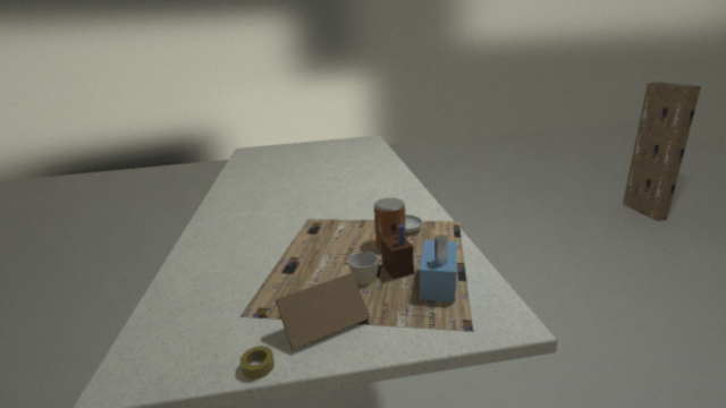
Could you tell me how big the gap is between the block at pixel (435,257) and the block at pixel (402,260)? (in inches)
0.8
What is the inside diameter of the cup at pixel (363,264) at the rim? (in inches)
2.4
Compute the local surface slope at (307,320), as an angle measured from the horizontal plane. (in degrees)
44
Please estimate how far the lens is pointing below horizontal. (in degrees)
22
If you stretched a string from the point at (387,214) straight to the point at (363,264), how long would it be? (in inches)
5.1
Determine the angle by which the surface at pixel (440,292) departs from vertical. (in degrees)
0
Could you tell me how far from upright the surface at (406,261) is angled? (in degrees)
0
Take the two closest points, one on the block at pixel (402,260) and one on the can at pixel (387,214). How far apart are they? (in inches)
1.8
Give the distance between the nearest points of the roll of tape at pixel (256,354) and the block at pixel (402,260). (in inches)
11.7
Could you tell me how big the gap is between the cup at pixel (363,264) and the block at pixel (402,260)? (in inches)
0.9
